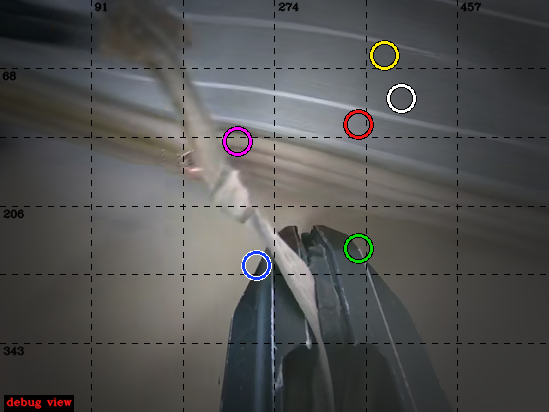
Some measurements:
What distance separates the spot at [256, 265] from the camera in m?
0.088

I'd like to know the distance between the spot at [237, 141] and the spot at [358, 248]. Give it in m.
0.037

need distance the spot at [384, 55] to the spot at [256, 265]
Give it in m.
0.063

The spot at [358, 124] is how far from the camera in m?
0.079

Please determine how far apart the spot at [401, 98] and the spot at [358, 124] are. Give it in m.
0.013

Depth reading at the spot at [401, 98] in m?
0.082

